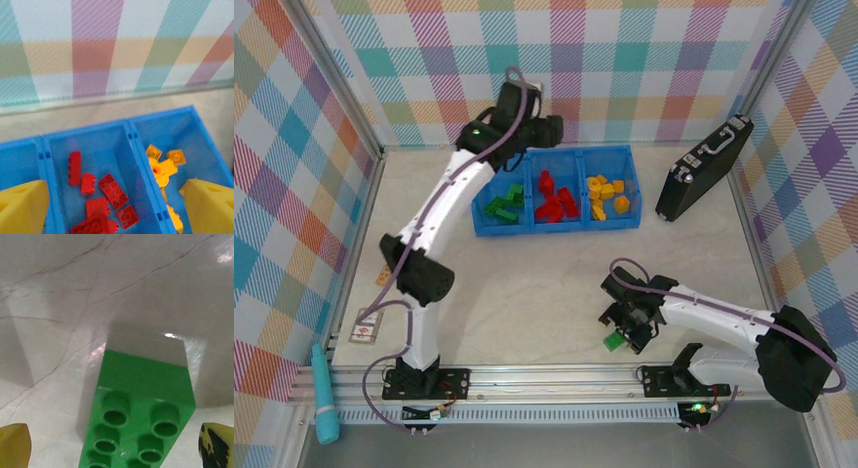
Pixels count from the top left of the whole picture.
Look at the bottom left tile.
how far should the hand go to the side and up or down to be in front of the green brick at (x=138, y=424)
0.008 m to the right, 0.013 m up
